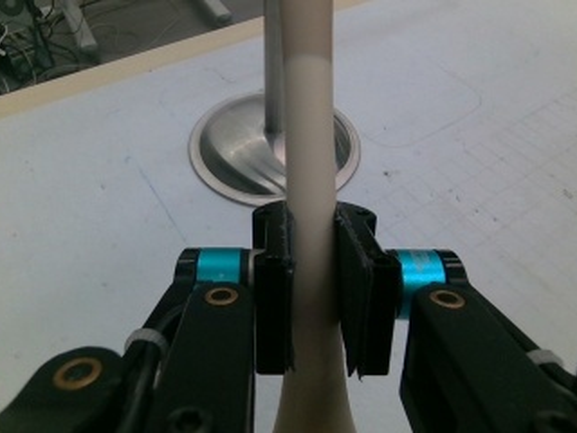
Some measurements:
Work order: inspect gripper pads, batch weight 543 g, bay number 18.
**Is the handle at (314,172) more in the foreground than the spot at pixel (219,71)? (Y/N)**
Y

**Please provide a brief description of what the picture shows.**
The picture shows a black robotic gripper with blue accents grasping a long beige rod-like object above a pale work surface, with a round, shiny metal object behind it.

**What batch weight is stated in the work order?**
The stated batch weight is 543 g.

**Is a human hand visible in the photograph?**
No, no human hand is visible in the photograph.

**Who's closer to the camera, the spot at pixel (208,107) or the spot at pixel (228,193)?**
spot at pixel (228,193)

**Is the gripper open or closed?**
The gripper is closed on an object held between its jaws.

